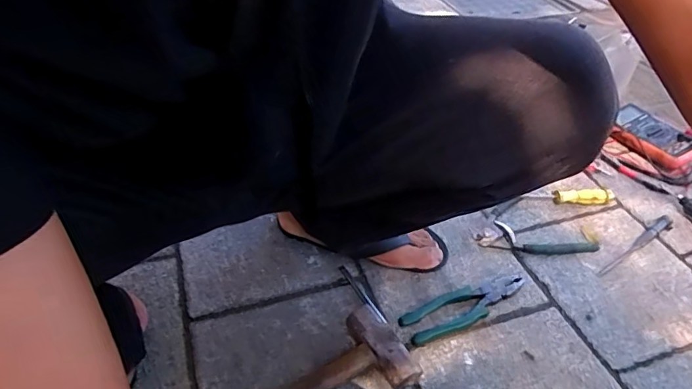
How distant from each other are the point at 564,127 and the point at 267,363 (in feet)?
1.435

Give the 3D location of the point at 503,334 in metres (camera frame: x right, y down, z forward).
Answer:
(0.211, 0.188, 0.635)

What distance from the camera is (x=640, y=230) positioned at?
2.583 feet

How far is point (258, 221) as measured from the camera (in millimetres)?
763

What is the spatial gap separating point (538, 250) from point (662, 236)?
22.5 centimetres

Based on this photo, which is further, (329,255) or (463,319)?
(329,255)

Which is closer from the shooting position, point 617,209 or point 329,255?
point 329,255

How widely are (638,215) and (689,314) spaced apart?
0.199 meters

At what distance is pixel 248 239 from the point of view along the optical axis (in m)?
0.735

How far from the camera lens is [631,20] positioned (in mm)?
274

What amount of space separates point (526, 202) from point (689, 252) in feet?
0.856

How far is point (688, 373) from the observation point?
0.605 meters

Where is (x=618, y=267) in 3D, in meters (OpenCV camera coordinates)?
(0.419, 0.112, 0.730)

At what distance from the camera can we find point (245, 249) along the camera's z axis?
0.720m

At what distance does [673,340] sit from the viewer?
641 mm

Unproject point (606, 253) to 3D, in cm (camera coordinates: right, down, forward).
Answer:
(41.2, 9.3, 75.2)

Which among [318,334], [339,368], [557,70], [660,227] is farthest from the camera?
[660,227]

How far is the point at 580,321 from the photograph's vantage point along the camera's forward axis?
65.7 cm

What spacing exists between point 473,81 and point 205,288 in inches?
18.43

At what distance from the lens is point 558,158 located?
0.371m

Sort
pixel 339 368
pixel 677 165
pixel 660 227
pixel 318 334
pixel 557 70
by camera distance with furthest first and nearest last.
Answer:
pixel 677 165 > pixel 660 227 > pixel 318 334 > pixel 339 368 > pixel 557 70

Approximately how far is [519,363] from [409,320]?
14.7cm
